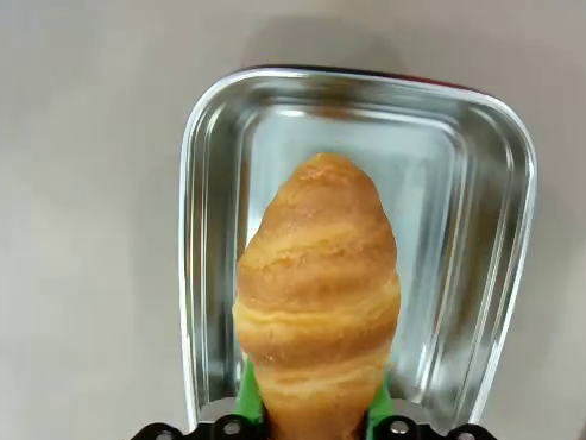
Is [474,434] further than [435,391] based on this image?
No

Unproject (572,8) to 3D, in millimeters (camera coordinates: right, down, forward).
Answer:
(138, -110, 166)

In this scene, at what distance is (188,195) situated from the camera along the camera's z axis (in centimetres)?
15.3

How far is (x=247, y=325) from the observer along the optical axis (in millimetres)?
113

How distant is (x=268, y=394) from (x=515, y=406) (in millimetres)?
196

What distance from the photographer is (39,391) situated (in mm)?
248

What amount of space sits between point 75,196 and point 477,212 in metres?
0.201

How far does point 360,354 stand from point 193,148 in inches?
3.52

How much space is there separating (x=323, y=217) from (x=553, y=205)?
0.151m

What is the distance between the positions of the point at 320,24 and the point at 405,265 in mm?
120

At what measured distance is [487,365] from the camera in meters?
0.159

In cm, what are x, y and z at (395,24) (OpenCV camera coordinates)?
(4.5, -8.9, 17.9)

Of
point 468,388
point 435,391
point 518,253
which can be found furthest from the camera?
point 435,391

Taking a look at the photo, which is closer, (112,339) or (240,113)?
(240,113)

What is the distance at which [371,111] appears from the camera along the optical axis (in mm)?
184

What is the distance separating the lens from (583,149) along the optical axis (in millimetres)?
184

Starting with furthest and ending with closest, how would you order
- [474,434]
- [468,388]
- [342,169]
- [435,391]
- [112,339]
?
[112,339] → [435,391] → [468,388] → [342,169] → [474,434]

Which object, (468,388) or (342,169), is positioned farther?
(468,388)

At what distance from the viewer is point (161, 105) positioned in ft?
0.640

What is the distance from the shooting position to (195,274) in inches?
6.56

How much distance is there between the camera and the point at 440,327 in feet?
0.680

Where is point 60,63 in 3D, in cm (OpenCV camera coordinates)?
(-12.1, -8.2, 19.2)

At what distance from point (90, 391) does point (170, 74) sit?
0.199m
